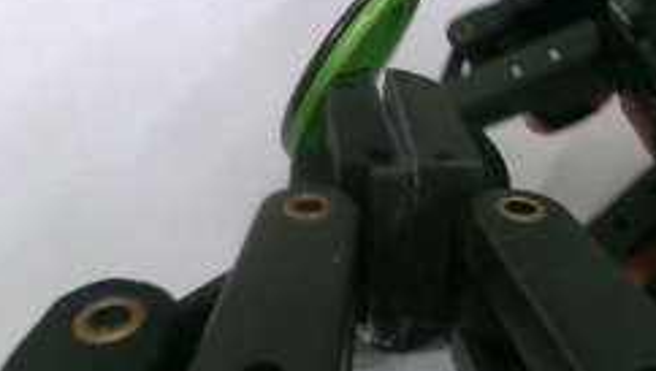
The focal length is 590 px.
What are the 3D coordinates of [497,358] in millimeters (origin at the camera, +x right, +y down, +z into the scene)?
(25, 25, 86)

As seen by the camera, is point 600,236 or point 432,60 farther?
point 432,60

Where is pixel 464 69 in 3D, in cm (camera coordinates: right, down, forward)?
(4.0, -3.4, 16.8)

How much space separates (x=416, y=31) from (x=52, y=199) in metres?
0.180

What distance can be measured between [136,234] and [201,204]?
0.026m

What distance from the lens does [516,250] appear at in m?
0.072

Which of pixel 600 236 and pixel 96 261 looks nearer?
pixel 600 236

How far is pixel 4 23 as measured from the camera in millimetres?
265

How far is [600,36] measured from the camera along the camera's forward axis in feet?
0.466

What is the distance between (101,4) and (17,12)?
0.120ft

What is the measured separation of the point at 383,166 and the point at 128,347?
4.2 cm

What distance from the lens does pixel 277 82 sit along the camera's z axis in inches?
10.37

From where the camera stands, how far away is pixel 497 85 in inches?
5.92

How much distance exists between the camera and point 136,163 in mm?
236

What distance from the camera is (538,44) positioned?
148 millimetres

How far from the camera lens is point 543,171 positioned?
0.831ft

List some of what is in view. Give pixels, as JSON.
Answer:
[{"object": "green lid", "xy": [353, 55]}]

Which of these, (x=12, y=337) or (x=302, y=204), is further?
(x=12, y=337)
